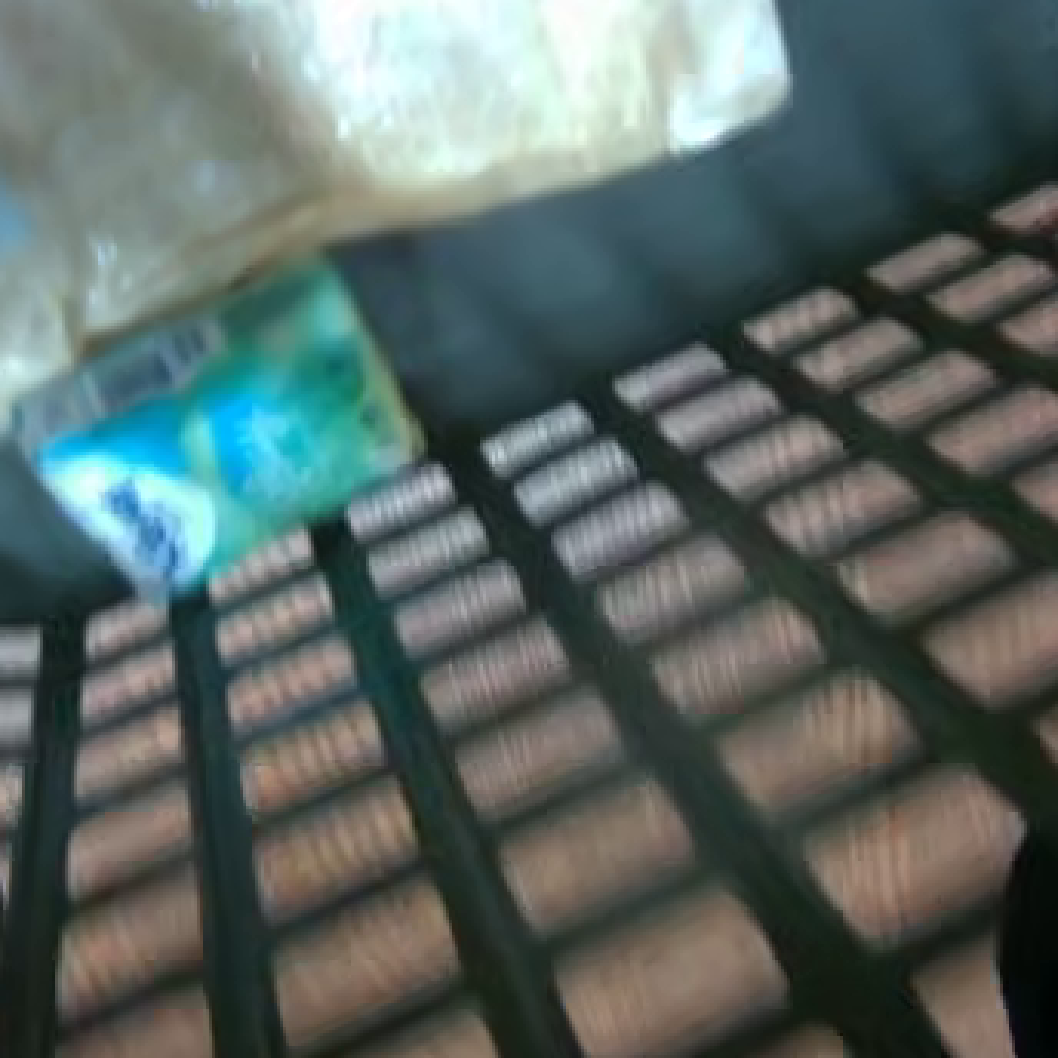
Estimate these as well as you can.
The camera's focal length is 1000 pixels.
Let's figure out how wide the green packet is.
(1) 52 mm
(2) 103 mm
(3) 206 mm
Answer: (1)
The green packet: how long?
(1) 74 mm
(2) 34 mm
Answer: (1)
